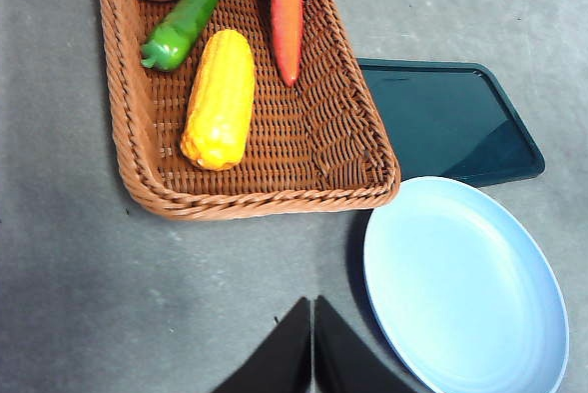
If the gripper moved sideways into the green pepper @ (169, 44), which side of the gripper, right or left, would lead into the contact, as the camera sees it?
left

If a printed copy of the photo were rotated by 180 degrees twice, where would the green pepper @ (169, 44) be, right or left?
left

